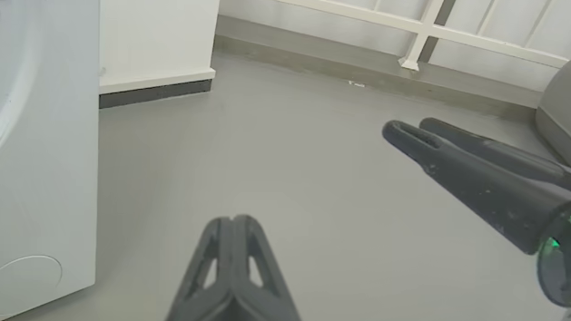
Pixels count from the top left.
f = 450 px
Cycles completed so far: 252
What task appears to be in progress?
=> No specific task is evident, as no object is visibly being held or handled.
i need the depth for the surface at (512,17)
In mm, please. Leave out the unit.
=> 1732
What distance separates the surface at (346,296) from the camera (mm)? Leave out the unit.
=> 841
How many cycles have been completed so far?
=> A total of 252 cycles have been completed so far.
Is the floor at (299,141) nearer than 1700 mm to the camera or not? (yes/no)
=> Yes.
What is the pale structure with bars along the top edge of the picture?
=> A railing
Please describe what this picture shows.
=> The picture shows a smooth grey floor bordered by white surfaces and a pale railing, with dark gripper-like parts in the foreground and a white panel-sided object at the left.
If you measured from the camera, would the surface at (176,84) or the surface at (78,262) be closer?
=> surface at (78,262)
